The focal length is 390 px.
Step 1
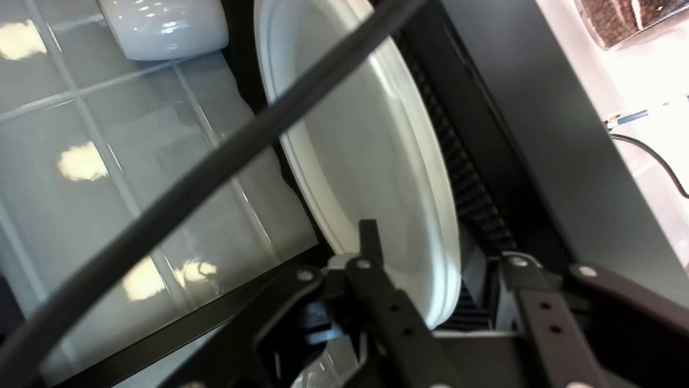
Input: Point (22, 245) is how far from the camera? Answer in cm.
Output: 38.3cm
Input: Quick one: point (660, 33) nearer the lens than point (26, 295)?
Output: No
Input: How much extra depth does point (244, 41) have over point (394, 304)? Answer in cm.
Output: 29.0cm
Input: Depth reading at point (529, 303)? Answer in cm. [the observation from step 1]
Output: 9.7cm
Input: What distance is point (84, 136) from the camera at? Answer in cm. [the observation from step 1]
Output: 41.3cm
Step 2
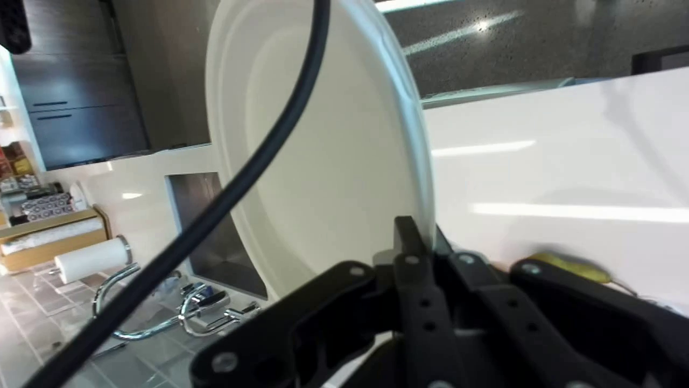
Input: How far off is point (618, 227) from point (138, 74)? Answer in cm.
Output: 423.8cm
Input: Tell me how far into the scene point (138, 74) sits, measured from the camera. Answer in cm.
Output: 381.9cm
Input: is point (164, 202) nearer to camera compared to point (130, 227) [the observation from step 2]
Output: Yes
